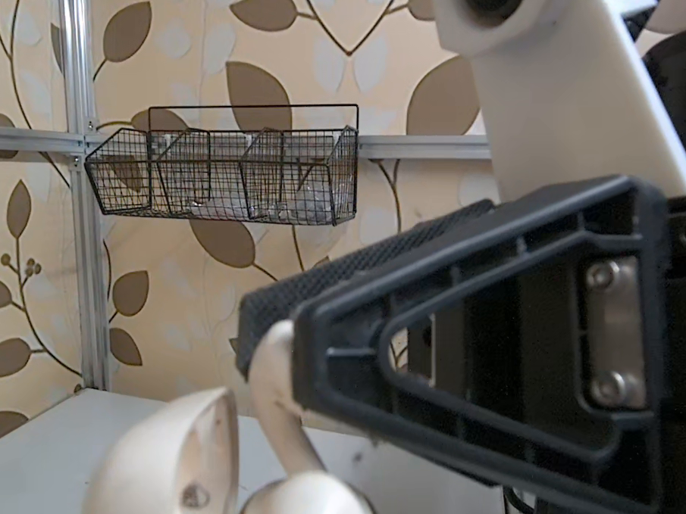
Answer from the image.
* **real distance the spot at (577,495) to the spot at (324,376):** 58 mm
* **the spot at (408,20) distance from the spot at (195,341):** 601 mm
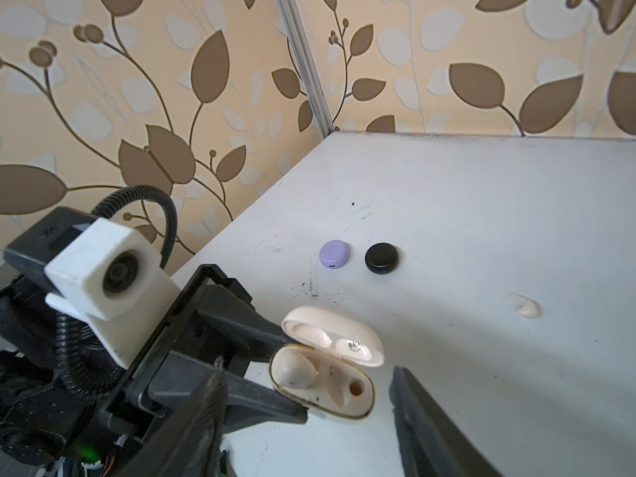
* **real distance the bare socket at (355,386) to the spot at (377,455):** 182 mm
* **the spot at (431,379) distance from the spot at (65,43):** 723 mm
